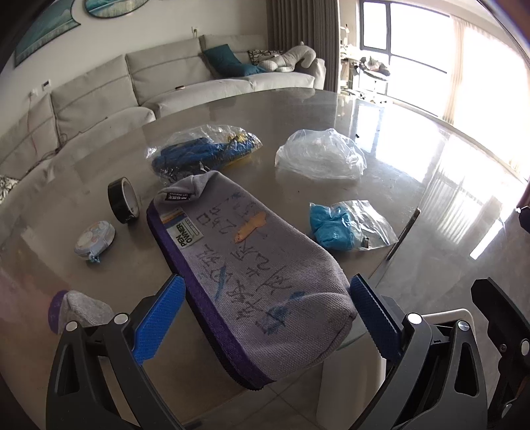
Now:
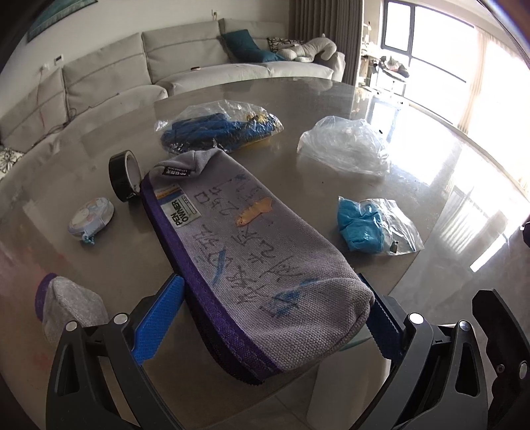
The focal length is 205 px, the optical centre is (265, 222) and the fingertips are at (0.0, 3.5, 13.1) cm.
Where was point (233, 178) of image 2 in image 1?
[230, 197]
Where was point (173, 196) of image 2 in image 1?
[177, 220]
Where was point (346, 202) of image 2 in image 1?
[316, 207]
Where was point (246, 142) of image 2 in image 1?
[229, 161]
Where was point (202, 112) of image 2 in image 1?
[187, 137]
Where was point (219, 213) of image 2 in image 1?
[219, 232]
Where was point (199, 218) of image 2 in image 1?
[201, 238]
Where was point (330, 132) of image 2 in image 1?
[302, 144]
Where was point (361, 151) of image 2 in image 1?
[331, 159]
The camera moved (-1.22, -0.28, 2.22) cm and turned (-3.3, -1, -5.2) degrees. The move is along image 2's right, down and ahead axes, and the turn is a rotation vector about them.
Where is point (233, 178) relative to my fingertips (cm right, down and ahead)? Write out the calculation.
Same point in image 1: (230, 197)
Lens distortion: small
Without the rotation = (230, 197) rotated by (3.3, 1, 5.2) degrees = (236, 182)
Shift in y = 182 - 178 = 4 px, too small to triangulate
Depth by eye ~ 16.3 cm
Right of the camera = (x - centre x) * depth / focal length = (233 - 265) * 16.3 / 205 = -2.5 cm
Down from the camera = (y - centre y) * depth / focal length = (178 - 222) * 16.3 / 205 = -3.5 cm
Offset = (right, down, depth) - fingertips = (-2.5, -3.5, 16.3) - (0.0, 3.5, 13.1) = (-2.5, -7.0, 3.2) cm
Between the fingers? no
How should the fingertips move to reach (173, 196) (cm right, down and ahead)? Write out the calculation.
Same point in image 1: (177, 220)
Lens distortion: small
Without the rotation = (177, 220) rotated by (3.3, 1, 5.2) degrees = (182, 200)
Shift in x = 182 - 173 = 9 px, too small to triangulate
Depth by eye ~ 15.6 cm
Right of the camera ~ -7.6 cm
Down from the camera ~ -2.1 cm
Offset = (right, down, depth) - fingertips = (-7.6, -2.1, 15.6) - (0.0, 3.5, 13.1) = (-7.6, -5.6, 2.5) cm
Between the fingers? no
